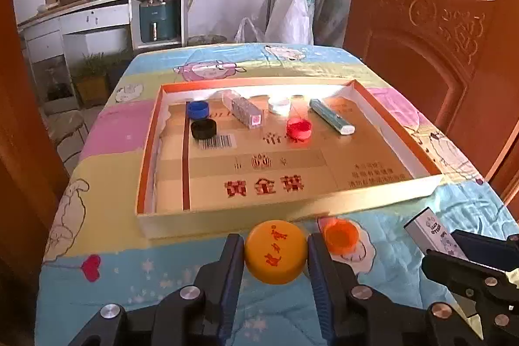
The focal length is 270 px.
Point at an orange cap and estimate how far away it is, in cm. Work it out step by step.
Position in the image: (341, 236)
Opposite edges: (334, 218), (349, 253)
Size in the image = √((349 - 334)² + (253 - 218)²) = 38 px
Actual size ≈ 3.2 cm
Depth = focal length × actual size / size in the image = 270 × 3.2 / 38 = 22.7 cm
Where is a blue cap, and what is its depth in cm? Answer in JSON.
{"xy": [197, 110], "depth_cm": 34.2}
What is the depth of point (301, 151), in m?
0.30
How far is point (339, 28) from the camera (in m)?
1.43
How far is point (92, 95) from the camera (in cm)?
147.1
